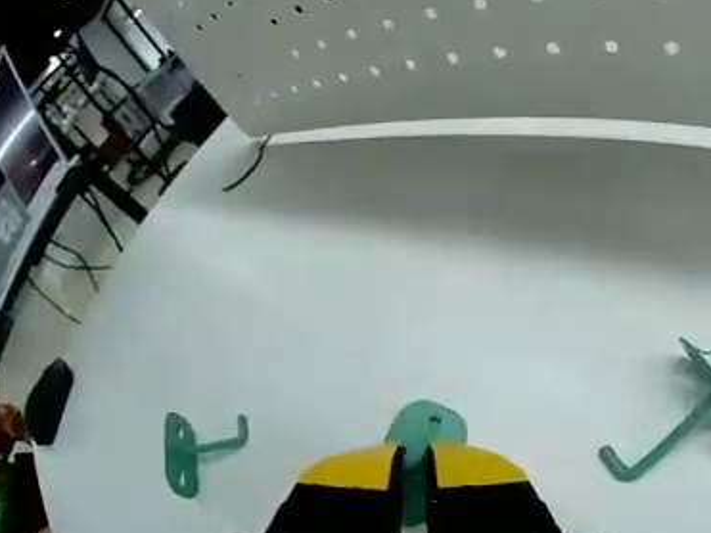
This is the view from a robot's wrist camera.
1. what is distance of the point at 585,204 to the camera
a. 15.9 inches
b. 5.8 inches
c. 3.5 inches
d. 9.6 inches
b
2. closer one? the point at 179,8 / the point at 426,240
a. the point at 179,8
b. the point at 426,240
b
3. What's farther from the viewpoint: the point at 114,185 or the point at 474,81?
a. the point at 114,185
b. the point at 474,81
a
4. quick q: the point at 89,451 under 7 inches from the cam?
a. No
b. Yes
a
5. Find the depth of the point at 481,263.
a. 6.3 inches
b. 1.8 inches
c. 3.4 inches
a
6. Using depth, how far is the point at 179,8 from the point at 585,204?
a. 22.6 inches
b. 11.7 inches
b
